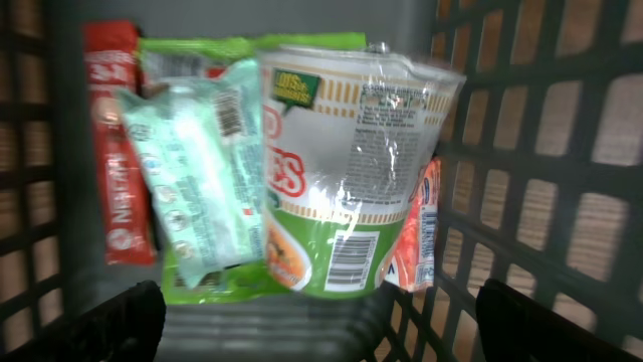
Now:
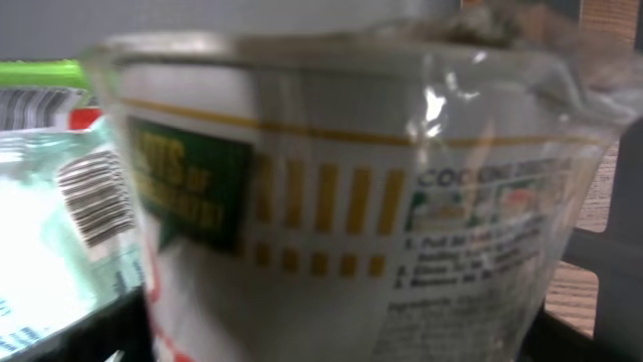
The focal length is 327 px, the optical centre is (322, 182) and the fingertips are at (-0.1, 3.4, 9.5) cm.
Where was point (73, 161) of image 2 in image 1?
[217, 92]
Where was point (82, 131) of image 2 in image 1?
[218, 77]
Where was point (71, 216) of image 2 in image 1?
[216, 119]
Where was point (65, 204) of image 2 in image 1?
[214, 113]
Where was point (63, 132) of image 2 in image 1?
[206, 79]
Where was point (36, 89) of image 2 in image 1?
[183, 55]
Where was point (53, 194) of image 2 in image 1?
[209, 107]
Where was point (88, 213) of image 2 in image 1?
[223, 119]
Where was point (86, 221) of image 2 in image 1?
[222, 123]
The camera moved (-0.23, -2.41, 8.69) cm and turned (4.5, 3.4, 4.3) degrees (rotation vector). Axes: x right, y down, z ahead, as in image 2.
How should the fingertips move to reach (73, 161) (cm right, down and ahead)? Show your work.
Same point in image 1: (217, 92)
Lens distortion: small
Without the rotation = (217, 92) rotated by (-4.5, -3.4, -4.3) degrees = (192, 126)
Disparity in x = 192 − 73 = 119 px
Pixels from centre = 192 − 322 = -130 px
Depth = (focal length × move right − pixels from centre × move ahead) / disparity = (327 × (-0.23) − (-130) × 8.69) / 119 = (-75.21 − (-1129.7)) / 119 = 1054.49 / 119 = 8.9 cm
Right of the camera = (x − centre x) × depth / focal length = (73 − 322) × 8.9 / 327 = -6.8 cm
Down from the camera = (y − centre y) × depth / focal length = (161 − 182) × 8.9 / 327 = -0.6 cm
Offset = (right, down, depth) − fingertips = (-6.8, -0.6, 8.9) − (-0.1, 3.4, 9.5) = (-6.7, -4.0, -0.6) cm
Is that point where the fingertips would close? no
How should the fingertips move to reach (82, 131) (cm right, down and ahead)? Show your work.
Same point in image 1: (218, 77)
Lens distortion: small
Without the rotation = (218, 77) rotated by (-4.5, -3.4, -4.3) degrees = (192, 111)
Disparity in x = 192 − 82 = 110 px
Pixels from centre = 192 − 322 = -130 px
Depth = (focal length × move right − pixels from centre × move ahead) / disparity = (327 × (-0.23) − (-130) × 8.69) / 110 = (-75.21 − (-1129.7)) / 110 = 1054.49 / 110 = 9.6 cm
Right of the camera = (x − centre x) × depth / focal length = (82 − 322) × 9.6 / 327 = -7.0 cm
Down from the camera = (y − centre y) × depth / focal length = (131 − 182) × 9.6 / 327 = -1.5 cm
Offset = (right, down, depth) − fingertips = (-7.0, -1.5, 9.6) − (-0.1, 3.4, 9.5) = (-6.9, -4.9, 0.1) cm
Is that point where the fingertips would close? no
